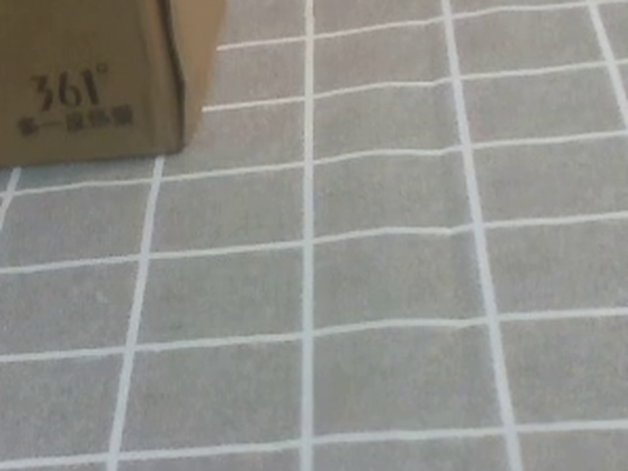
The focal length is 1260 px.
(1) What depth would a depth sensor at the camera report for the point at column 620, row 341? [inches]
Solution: 13
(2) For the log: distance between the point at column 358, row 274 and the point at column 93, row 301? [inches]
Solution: 3
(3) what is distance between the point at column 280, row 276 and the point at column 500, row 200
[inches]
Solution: 3
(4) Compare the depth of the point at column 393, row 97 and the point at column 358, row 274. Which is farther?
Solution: point at column 393, row 97
